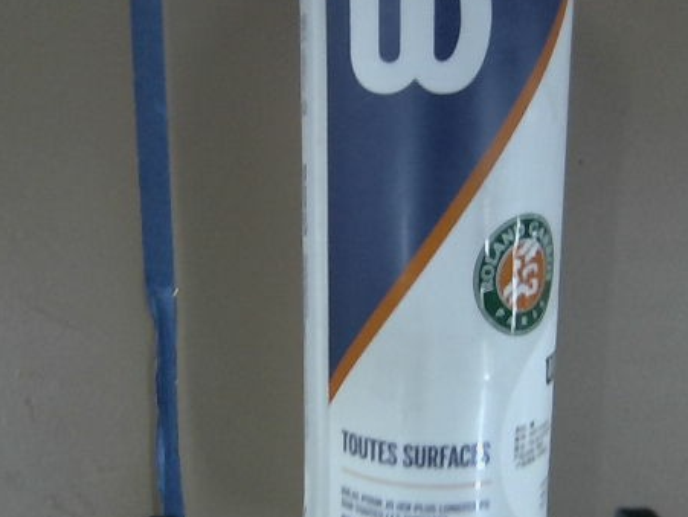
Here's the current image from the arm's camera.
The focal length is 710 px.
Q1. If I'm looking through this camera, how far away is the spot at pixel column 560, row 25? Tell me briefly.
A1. Depth: 17.3 cm.

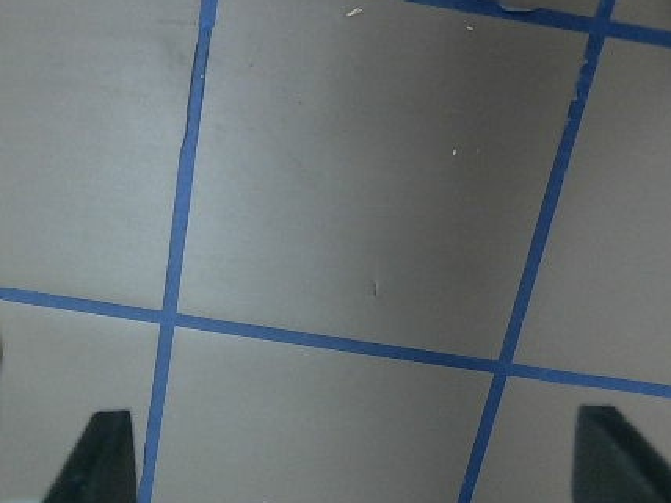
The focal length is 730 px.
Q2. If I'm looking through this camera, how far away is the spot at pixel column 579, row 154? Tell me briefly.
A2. Depth: 48.4 cm.

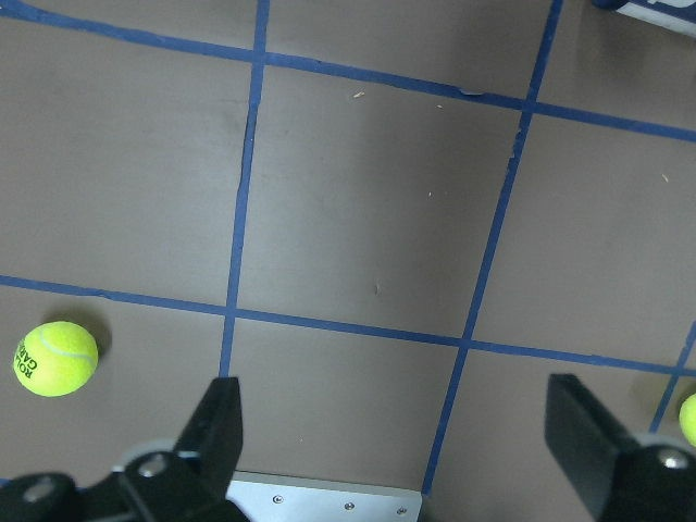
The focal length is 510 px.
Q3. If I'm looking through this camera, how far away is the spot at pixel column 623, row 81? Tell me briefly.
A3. Depth: 45.1 cm.

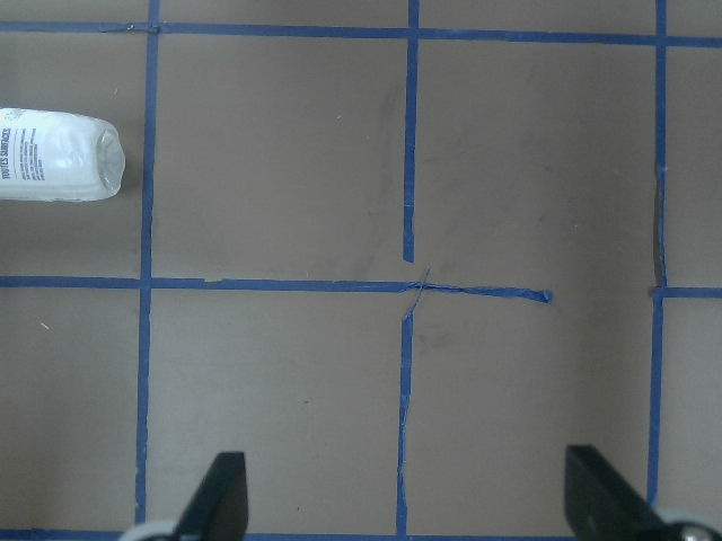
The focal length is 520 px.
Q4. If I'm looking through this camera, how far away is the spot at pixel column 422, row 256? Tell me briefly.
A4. Depth: 49.3 cm.

